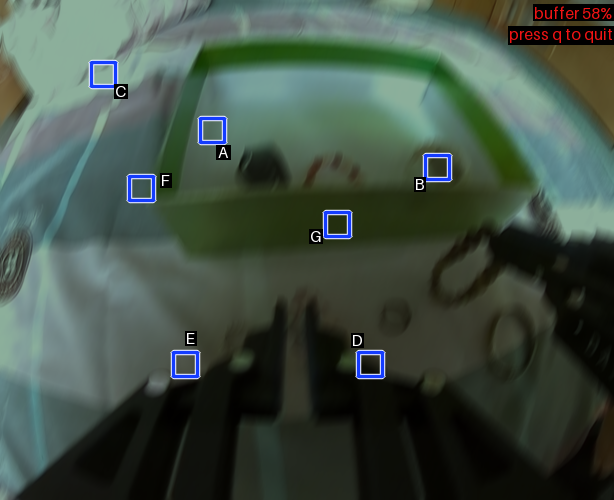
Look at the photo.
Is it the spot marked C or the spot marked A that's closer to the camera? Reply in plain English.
The spot marked A is the nearer one.
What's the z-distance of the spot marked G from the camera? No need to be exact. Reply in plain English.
Estimated at 7 in.
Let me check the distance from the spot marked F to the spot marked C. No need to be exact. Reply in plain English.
~14 in
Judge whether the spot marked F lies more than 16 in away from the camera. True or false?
false
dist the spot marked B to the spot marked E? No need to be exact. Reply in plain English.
Looks like 10 in.
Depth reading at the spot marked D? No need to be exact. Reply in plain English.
Maybe 3 in.
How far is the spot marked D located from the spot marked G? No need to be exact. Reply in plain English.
My estimate is 4 in.
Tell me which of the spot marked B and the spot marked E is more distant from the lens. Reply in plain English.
I'd go with the spot marked B.
